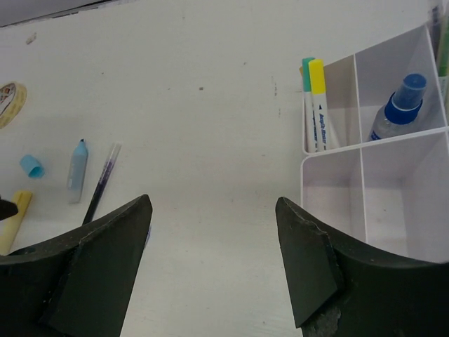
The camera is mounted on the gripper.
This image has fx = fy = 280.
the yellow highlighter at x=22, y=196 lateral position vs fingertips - Left 31.6 centimeters.
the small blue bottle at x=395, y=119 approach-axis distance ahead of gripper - 8.5 centimeters.
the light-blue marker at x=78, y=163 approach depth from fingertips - 19.3 centimeters.
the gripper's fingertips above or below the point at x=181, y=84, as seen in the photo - Below.
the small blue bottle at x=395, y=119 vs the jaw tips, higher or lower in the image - Higher.
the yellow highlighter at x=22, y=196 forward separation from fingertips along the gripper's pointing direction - 15.9 centimeters.
